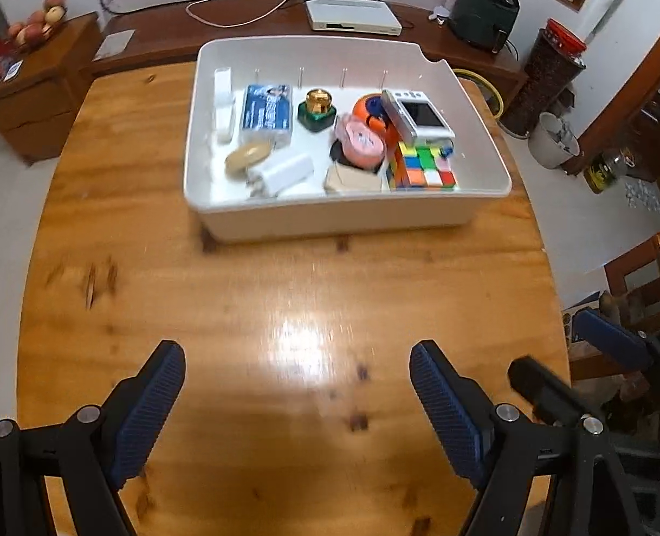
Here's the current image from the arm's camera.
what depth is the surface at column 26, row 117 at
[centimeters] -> about 73.7 cm
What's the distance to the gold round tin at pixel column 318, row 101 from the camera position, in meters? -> about 0.344 m
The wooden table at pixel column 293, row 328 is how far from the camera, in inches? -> about 11.8 in
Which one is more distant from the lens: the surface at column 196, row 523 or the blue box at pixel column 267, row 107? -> the blue box at pixel column 267, row 107
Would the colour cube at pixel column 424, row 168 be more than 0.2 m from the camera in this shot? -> yep
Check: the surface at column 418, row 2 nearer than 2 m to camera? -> yep
